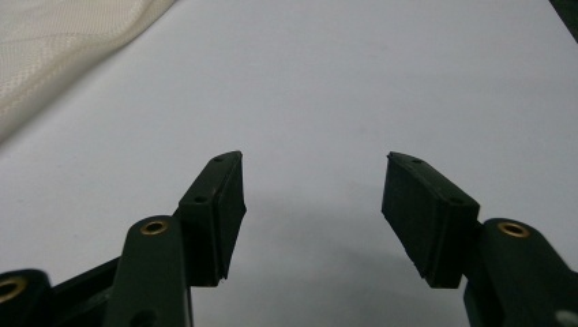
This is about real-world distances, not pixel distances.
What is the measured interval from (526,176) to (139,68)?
0.274m

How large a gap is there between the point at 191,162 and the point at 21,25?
0.337 meters

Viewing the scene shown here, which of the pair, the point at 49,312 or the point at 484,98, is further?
the point at 484,98

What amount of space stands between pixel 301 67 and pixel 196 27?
133mm

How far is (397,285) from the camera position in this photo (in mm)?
113

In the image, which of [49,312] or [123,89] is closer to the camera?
[49,312]

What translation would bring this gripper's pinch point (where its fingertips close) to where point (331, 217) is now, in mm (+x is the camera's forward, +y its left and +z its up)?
(23, -11, -18)

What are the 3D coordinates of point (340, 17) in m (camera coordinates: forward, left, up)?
(0.263, -0.046, 0.130)

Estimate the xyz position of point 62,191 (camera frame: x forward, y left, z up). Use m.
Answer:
(0.167, 0.129, -0.016)

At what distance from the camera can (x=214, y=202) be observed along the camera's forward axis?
7.2cm

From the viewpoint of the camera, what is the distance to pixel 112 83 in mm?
238

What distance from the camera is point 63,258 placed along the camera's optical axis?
5.48 inches

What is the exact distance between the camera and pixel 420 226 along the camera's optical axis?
77 mm

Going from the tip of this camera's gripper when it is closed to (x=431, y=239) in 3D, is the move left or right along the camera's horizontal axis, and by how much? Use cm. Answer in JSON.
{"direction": "right", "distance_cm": 2.6}

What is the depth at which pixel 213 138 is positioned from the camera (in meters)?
0.180

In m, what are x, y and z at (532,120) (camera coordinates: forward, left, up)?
(0.159, -0.132, 0.023)

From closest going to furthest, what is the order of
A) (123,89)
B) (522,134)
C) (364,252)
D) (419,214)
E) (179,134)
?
(419,214) < (364,252) < (522,134) < (179,134) < (123,89)

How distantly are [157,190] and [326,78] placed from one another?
0.130 m

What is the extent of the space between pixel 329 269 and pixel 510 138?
11.8 cm

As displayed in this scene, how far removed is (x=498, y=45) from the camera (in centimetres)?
20.7

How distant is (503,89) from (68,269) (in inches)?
9.92

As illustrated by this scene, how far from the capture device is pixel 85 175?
17.4cm

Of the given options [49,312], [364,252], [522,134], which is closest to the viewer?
[49,312]

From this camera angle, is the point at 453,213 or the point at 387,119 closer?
the point at 453,213

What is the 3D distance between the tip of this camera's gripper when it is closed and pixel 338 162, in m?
0.047

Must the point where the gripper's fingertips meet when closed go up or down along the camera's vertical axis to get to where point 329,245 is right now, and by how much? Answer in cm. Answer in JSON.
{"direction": "down", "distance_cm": 2.9}

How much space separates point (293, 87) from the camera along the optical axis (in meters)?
0.203
